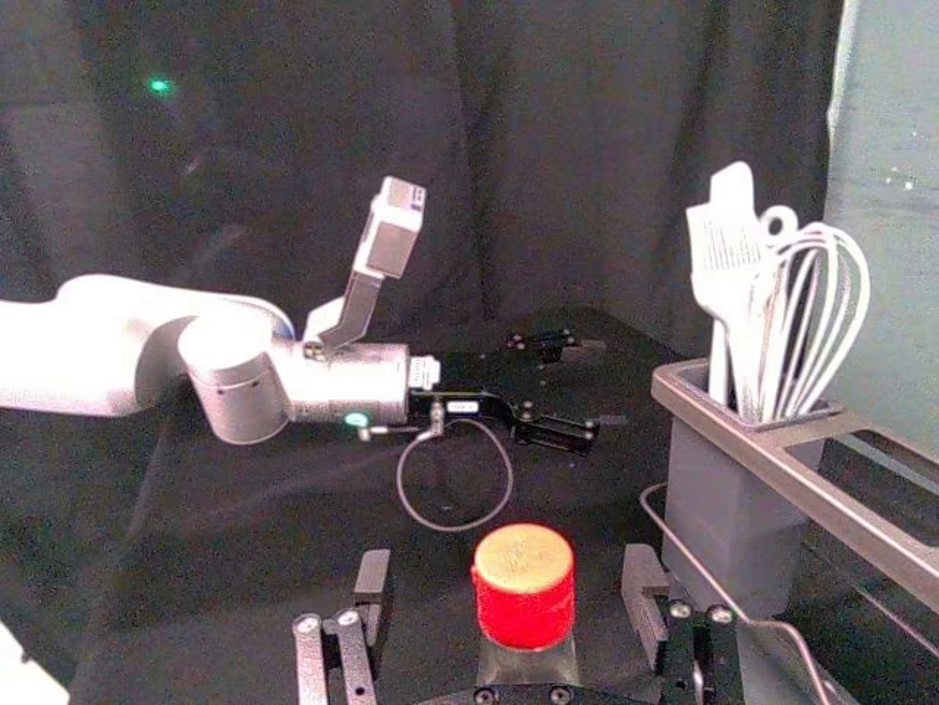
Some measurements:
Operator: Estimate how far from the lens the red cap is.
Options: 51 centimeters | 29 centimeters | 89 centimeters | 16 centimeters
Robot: 16 centimeters
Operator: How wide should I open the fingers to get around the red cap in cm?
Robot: 3 centimeters.
